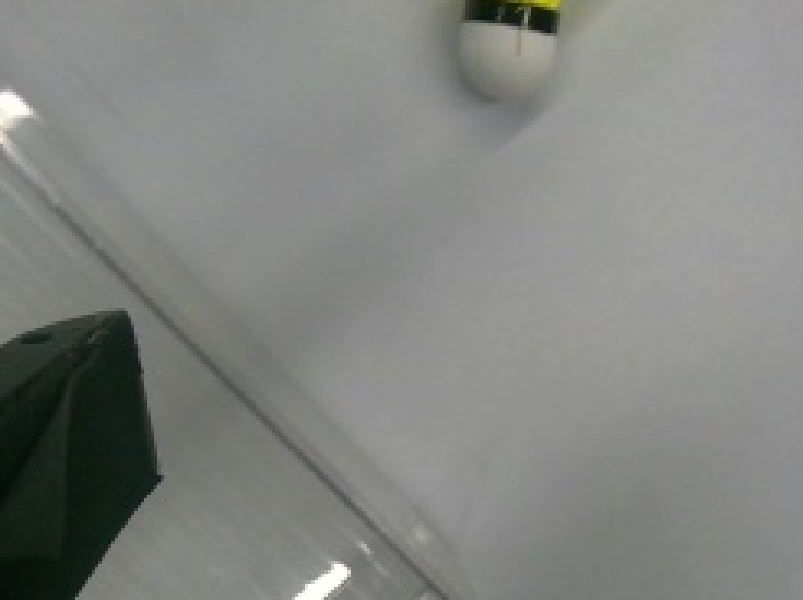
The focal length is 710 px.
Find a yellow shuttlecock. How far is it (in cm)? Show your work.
Position in the image: (509, 27)
Opposite edges: (460, 42), (555, 42)
Span in pixels = 555 - 460 = 95 px
Physical span ≈ 2.5 cm
Distance from the camera = focal length · physical span / span in pixels = 710 · 2.5 / 95 = 18.7 cm
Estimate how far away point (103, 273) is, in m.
0.19
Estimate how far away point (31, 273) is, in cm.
18.9
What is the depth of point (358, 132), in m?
0.20
